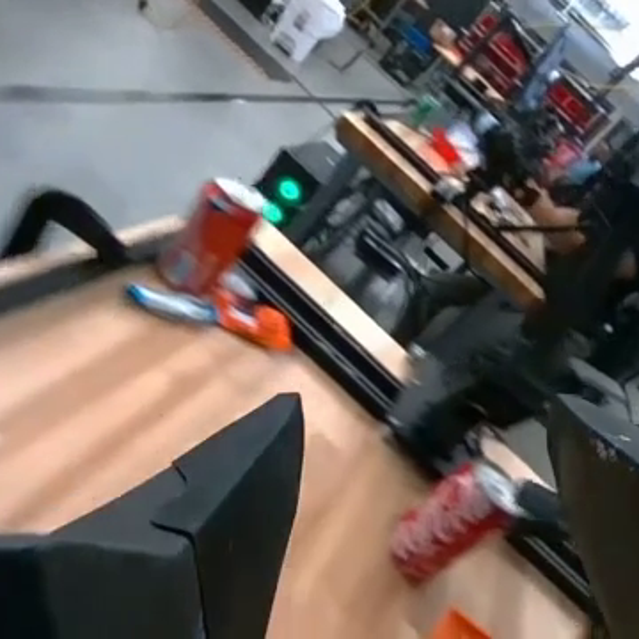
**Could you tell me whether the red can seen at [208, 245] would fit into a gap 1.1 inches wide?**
No.

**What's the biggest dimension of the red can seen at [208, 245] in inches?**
5.0

